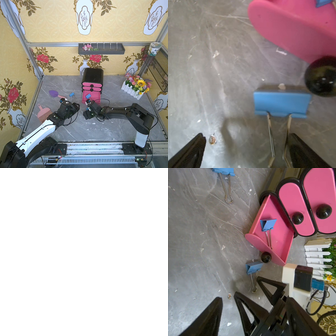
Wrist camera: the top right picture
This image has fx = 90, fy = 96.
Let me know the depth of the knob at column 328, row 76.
0.068 meters
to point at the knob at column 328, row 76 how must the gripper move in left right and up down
Right 0.060 meters, up 0.062 meters
